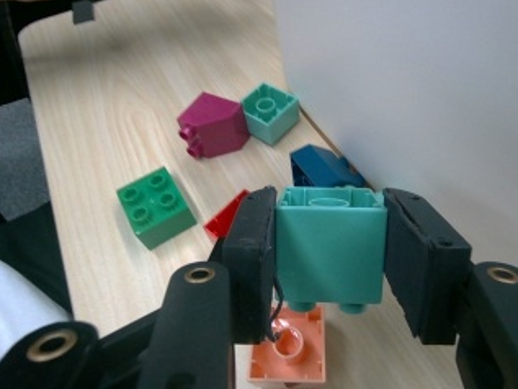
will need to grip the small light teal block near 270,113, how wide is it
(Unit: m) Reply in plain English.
Roughly 0.037 m.
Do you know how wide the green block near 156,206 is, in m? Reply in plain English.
Around 0.031 m, I'd say.
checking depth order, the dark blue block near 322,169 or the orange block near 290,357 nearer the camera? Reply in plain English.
The orange block sits closer.
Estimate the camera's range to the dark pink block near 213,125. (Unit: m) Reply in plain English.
0.221 m.
